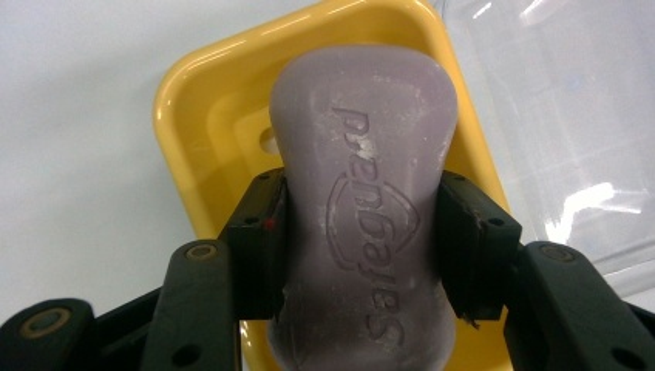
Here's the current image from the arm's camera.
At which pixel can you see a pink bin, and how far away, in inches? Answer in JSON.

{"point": null, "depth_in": null}

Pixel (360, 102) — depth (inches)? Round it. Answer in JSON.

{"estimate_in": 3}

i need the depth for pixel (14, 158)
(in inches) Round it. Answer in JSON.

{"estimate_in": 5}

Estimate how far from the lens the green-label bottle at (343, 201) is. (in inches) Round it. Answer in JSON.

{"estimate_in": null}

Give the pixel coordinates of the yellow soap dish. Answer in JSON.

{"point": [198, 101]}

